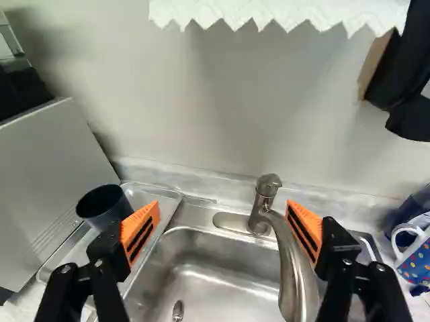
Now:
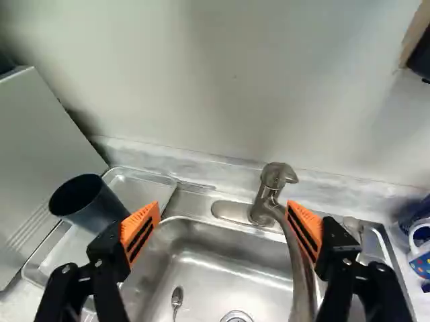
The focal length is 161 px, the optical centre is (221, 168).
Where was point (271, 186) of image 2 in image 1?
[264, 194]
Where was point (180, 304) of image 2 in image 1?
[181, 317]
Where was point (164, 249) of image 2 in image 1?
[166, 261]
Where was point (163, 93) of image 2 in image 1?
[175, 120]
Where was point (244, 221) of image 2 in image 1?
[243, 230]
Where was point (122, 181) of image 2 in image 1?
[131, 195]
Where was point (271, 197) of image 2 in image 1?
[265, 205]
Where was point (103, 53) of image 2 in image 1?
[131, 90]
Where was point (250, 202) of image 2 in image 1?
[248, 213]
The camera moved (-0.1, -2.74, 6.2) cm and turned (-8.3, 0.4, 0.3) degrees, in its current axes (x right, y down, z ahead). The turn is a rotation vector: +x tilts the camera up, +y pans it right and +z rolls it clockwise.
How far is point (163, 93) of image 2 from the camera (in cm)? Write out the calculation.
In image 1: (175, 120)
Lens distortion: small
Without the rotation = (175, 120) rotated by (8.3, -0.4, -0.3) degrees = (171, 93)
Parallax in x = 171 - 163 = 8 px, too small to triangulate
Depth ≈ 34.6 cm
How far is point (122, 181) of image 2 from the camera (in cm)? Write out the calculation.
In image 1: (131, 195)
Lens distortion: small
Without the rotation = (131, 195) rotated by (8.3, -0.4, -0.3) degrees = (131, 172)
Parallax in x = 131 - 122 = 9 px, too small to triangulate
Depth ≈ 50.7 cm
